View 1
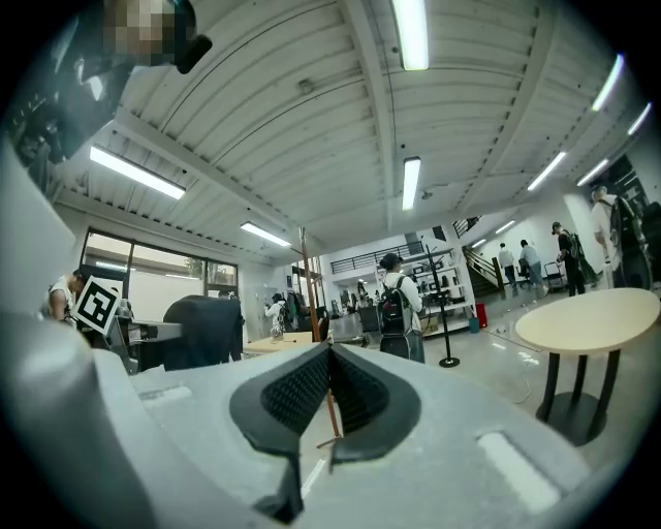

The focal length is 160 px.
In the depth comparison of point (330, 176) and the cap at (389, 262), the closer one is the cap at (389, 262).
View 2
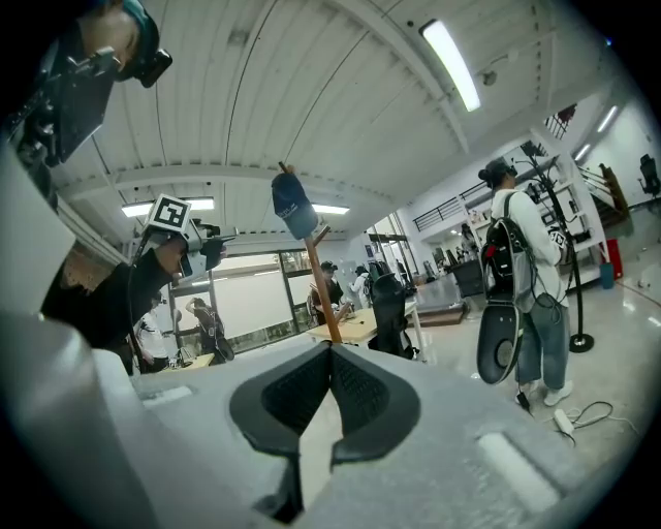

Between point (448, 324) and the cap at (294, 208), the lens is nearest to the cap at (294, 208).
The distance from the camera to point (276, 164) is 1.73 meters.
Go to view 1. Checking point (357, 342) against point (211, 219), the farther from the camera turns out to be point (357, 342).
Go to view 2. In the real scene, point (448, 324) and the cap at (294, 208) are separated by 2.93 meters, point to point.
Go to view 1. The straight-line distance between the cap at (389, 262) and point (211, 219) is 3.01 meters.
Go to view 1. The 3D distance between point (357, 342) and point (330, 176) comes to 3.42 meters.
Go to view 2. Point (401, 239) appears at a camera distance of 5.22 meters.
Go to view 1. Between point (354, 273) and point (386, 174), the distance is 4.64 meters.
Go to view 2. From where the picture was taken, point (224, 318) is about 2.84 meters away.
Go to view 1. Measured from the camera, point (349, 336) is 3.85 meters away.
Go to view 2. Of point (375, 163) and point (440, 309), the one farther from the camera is point (440, 309).
